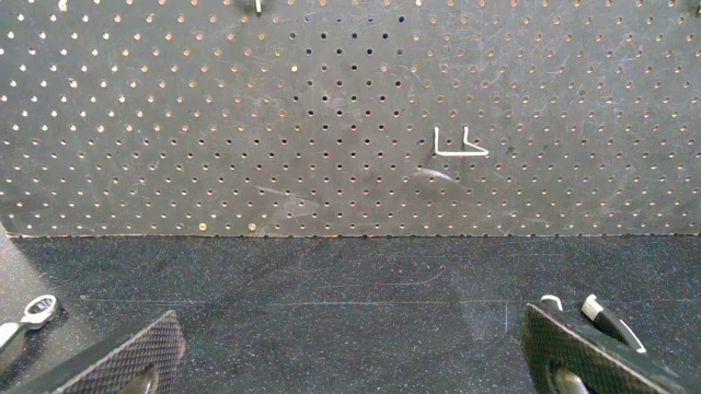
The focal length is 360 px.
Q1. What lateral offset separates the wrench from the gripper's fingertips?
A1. left: 0.249m

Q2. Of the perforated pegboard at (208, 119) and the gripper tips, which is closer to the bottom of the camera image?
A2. the gripper tips

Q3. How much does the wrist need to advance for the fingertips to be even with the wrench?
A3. about 0.124m

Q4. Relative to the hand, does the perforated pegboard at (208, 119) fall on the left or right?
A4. left

